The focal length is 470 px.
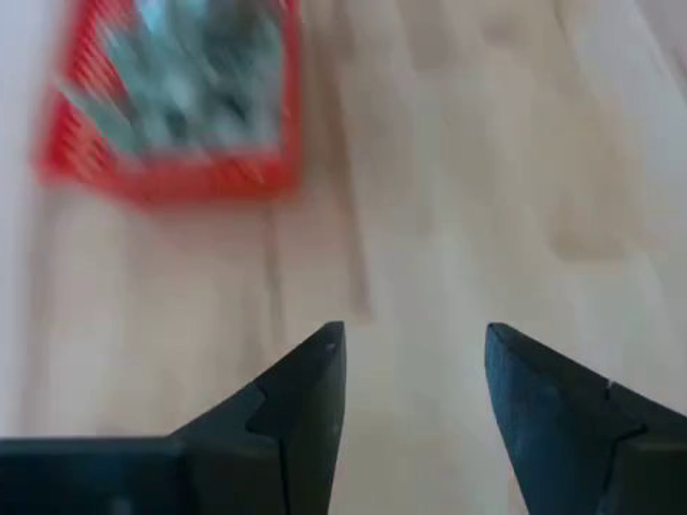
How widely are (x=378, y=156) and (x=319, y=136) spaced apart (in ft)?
0.116

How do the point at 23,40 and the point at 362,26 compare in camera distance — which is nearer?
the point at 362,26

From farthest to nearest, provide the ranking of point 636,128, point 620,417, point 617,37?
point 617,37 → point 636,128 → point 620,417

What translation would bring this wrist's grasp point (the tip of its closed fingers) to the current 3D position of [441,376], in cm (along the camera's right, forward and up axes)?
(2.5, 9.1, -3.2)

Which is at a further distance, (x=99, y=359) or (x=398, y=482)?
(x=99, y=359)

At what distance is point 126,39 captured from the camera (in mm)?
229

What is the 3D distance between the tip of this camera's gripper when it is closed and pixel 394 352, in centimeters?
10.1

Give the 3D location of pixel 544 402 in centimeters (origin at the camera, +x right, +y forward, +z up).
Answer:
(3.3, 7.4, -2.4)

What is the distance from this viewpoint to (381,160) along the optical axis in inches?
9.57

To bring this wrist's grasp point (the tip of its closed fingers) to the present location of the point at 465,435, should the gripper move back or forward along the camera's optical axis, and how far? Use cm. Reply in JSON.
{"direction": "forward", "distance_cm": 8.0}

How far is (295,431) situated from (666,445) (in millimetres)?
46

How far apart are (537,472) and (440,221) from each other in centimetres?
15.9

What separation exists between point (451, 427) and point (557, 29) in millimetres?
225

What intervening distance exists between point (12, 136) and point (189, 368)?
193mm

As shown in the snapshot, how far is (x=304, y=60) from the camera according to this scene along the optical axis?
0.905 feet

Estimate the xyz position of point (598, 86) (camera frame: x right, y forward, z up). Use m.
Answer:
(0.136, 0.237, 0.091)

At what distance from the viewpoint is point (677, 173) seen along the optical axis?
8.38 inches

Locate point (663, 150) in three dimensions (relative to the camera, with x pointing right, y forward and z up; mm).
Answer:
(158, 218, 53)

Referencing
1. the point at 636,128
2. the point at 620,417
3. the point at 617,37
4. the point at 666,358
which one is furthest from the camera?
the point at 617,37

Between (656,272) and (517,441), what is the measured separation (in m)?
0.159

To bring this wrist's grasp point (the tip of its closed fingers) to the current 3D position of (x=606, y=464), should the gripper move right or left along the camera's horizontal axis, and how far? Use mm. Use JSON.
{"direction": "right", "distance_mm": 17}

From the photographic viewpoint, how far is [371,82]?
0.263 m

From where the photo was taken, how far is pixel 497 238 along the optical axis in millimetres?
217

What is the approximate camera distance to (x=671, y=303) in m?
0.192

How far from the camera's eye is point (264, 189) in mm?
222

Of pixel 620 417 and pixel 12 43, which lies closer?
pixel 620 417

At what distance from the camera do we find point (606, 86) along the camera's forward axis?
23.7 cm
